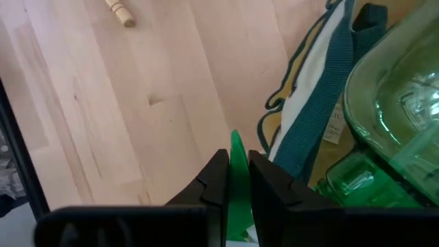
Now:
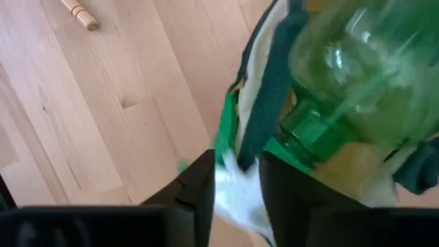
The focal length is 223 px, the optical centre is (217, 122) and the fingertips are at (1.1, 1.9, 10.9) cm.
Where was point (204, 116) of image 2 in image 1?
[229, 119]
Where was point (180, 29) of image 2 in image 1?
[214, 31]
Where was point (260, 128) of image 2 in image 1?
[300, 140]
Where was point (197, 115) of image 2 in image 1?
[222, 117]
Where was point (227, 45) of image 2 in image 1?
[259, 51]
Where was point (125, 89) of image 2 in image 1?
[154, 86]
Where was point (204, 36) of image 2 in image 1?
[237, 40]
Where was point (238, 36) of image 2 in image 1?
[272, 43]
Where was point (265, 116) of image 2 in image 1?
[311, 126]
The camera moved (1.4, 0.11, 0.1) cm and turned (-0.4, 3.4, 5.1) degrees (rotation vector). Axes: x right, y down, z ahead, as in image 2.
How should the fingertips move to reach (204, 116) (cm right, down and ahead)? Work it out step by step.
In image 1: (229, 119)
Lens distortion: small
With the camera's turn undone = (229, 119) rotated by (0.4, -3.4, -5.1) degrees = (215, 117)
Shift in x = 215 − 204 = 11 px
Pixels from centre = 215 − 217 = -2 px
Depth = (focal length × move right − pixels from centre × move ahead) / shift = (223 × 1.4 − (-2) × 0.1) / 11 = (312.2 − (-0.2)) / 11 = 312.4 / 11 = 28.4 cm
Right of the camera = (x − centre x) × depth / focal length = (204 − 217) × 28.4 / 223 = -1.7 cm
Down from the camera = (y − centre y) × depth / focal length = (116 − 122) × 28.4 / 223 = -0.8 cm
Offset = (right, down, depth) − fingertips = (-1.7, -0.8, 28.4) − (1.1, 1.9, 10.9) = (-2.8, -2.7, 17.5) cm
Between the fingers? no
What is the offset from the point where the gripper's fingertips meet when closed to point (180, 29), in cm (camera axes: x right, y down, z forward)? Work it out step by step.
In image 1: (214, 31)
Lens distortion: small, but the point shifts too little to triangulate reliably
Depth by eye ≈ 26.8 cm
Right of the camera = (x − centre x) × depth / focal length = (180 − 217) × 26.8 / 223 = -4.4 cm
Down from the camera = (y − centre y) × depth / focal length = (29 − 122) × 26.8 / 223 = -11.2 cm
Offset = (right, down, depth) − fingertips = (-4.4, -11.2, 26.8) − (1.1, 1.9, 10.9) = (-5.5, -13.1, 15.9) cm
Between the fingers? no
